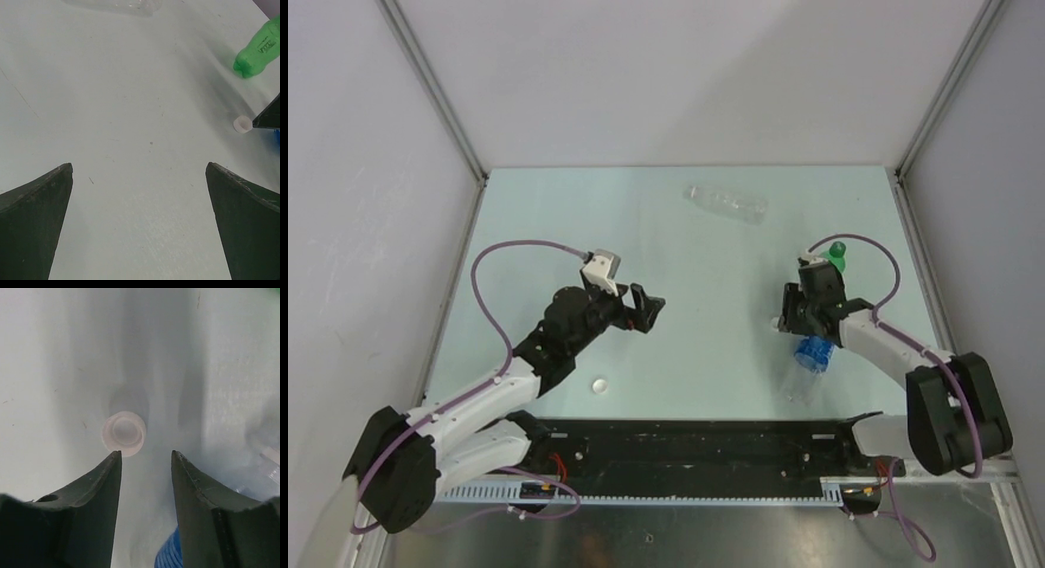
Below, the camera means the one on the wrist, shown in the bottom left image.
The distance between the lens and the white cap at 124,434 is 17.3 centimeters.
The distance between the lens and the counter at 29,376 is 17.6 centimeters.
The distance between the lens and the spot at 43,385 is 17.6 centimeters.
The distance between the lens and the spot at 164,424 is 16.4 centimeters.
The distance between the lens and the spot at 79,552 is 6.6 centimeters.
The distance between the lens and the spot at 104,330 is 15.4 centimeters.
